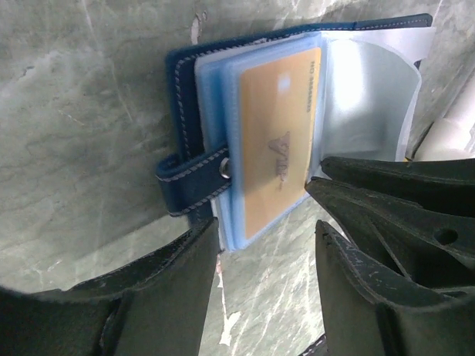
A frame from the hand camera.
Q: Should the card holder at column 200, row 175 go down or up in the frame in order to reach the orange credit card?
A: up
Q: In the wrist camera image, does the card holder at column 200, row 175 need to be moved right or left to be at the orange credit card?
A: right
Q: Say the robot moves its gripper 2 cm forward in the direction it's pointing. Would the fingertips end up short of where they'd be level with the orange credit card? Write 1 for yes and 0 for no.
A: 1
